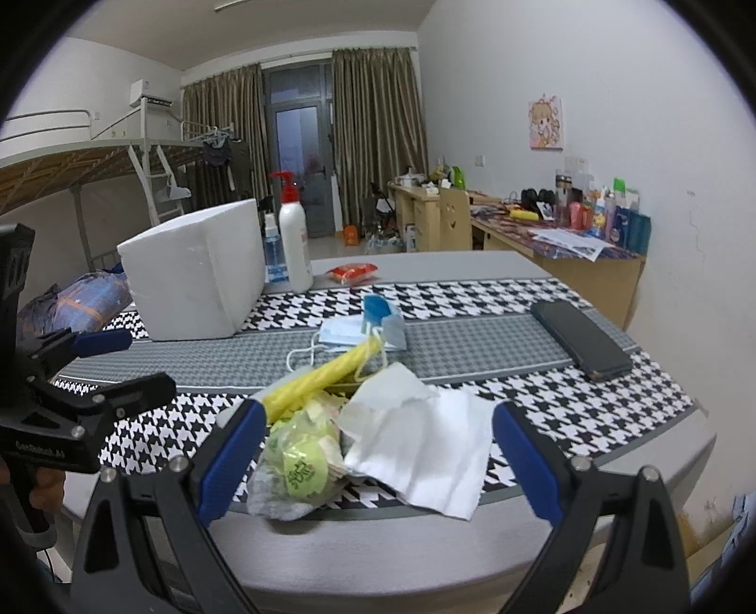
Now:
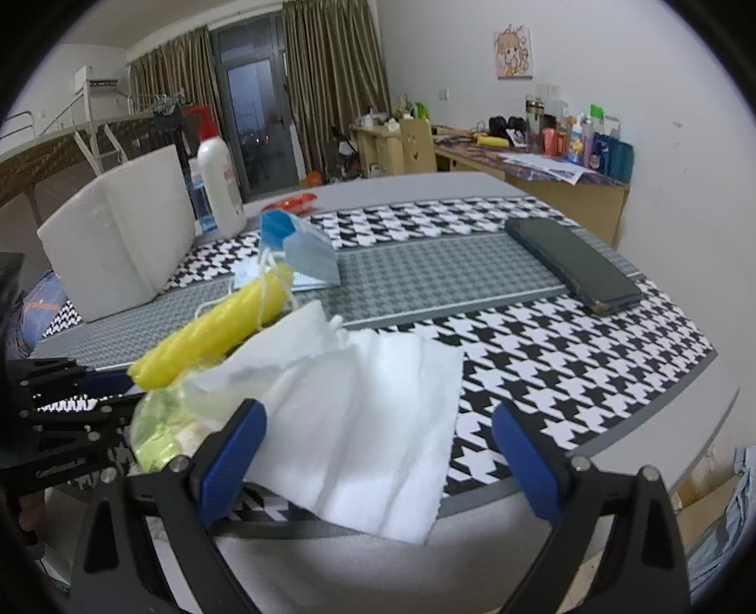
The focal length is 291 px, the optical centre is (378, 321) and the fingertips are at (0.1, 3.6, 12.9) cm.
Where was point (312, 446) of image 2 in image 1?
[401, 456]
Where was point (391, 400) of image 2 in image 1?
[449, 431]
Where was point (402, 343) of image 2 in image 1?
[455, 395]
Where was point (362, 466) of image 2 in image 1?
[433, 471]
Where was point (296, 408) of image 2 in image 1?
[389, 432]
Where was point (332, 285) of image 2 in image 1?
[400, 350]
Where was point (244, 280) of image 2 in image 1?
[329, 336]
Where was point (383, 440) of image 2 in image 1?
[445, 455]
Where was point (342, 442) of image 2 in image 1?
[419, 455]
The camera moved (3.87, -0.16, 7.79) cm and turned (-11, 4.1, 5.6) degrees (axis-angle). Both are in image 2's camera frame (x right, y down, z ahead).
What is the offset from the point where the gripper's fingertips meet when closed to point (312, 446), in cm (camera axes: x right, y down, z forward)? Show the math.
Match in image 1: (401, 456)
Lens distortion: too large to triangulate
Depth ≈ 11.3 cm
Right of the camera ≈ -2.8 cm
Down from the camera ≈ 5.3 cm
Offset = (right, down, depth) − fingertips = (-2.8, 5.3, 11.3) − (0.1, 3.6, 12.9) = (-2.9, 1.7, -1.6) cm
Would closing now pinch that exact spot? maybe
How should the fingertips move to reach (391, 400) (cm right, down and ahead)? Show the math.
Match in image 1: (449, 431)
Lens distortion: too large to triangulate
Depth ≈ 14.4 cm
Right of the camera = (x − centre x) × depth ÷ focal length = (391 − 378) × 14.4 ÷ 291 = 0.6 cm
Down from the camera = (y − centre y) × depth ÷ focal length = (400 − 321) × 14.4 ÷ 291 = 3.9 cm
Offset = (right, down, depth) − fingertips = (0.6, 3.9, 14.4) − (0.1, 3.6, 12.9) = (0.5, 0.3, 1.5) cm
Would closing now pinch that exact spot? maybe
